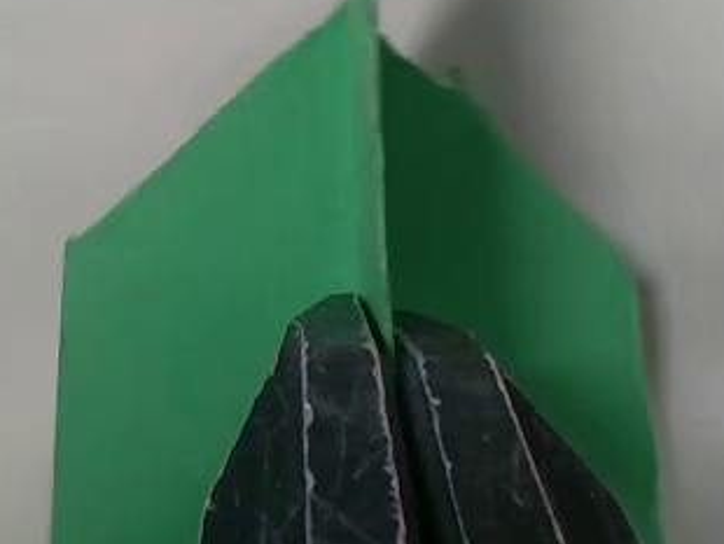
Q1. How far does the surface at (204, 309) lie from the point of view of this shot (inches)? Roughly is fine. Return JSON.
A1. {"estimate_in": 5}

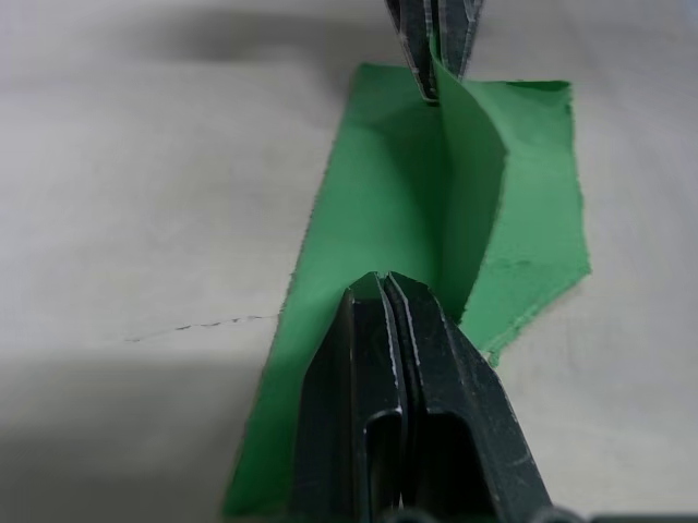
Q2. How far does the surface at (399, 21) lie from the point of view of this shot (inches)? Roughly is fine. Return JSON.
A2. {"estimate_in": 5}

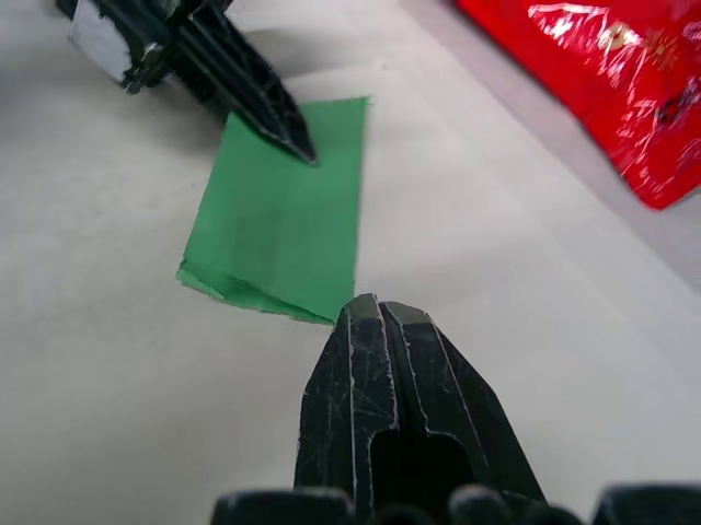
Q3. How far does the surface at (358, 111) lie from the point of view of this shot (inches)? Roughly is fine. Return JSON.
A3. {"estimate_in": 8}

